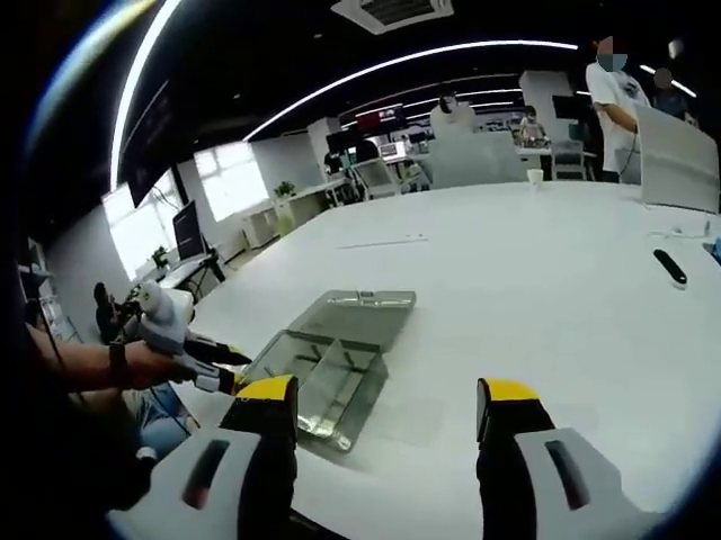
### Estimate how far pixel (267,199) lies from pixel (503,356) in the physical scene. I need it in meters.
5.895 m

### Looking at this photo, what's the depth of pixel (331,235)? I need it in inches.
33.4 in

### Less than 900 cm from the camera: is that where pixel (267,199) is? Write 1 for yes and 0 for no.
1

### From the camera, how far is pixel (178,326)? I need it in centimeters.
19.7 cm

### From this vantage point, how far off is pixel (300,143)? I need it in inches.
222.7 in

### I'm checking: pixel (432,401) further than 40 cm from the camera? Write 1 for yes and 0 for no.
0

